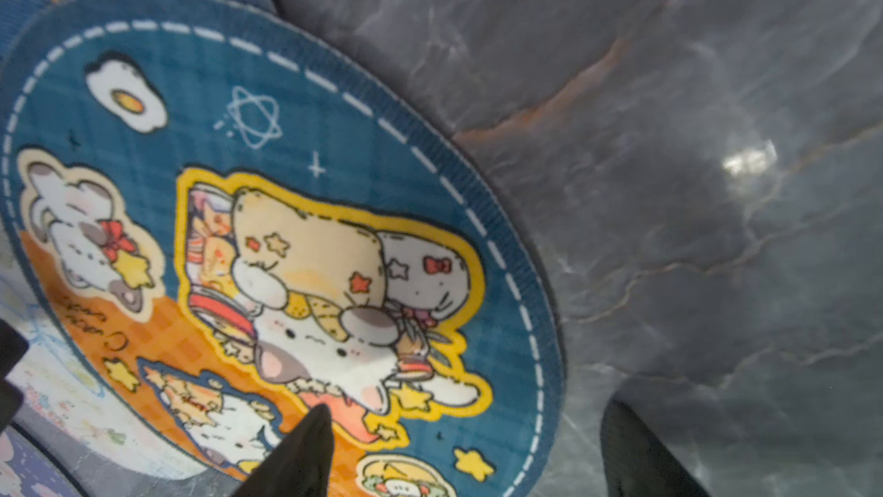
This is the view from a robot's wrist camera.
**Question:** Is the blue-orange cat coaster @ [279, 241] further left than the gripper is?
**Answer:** yes

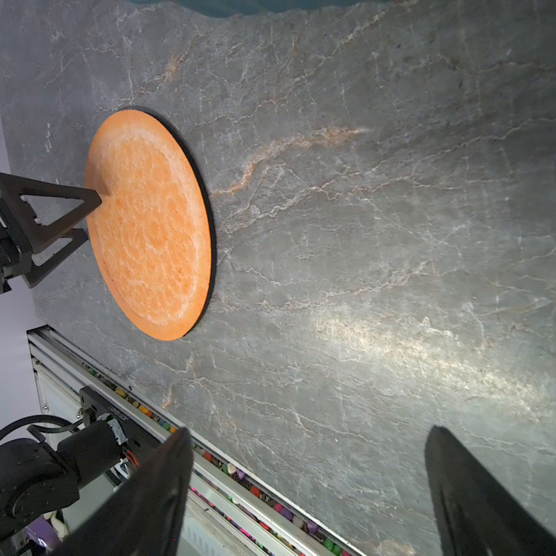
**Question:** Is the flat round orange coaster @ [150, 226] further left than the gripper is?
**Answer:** yes

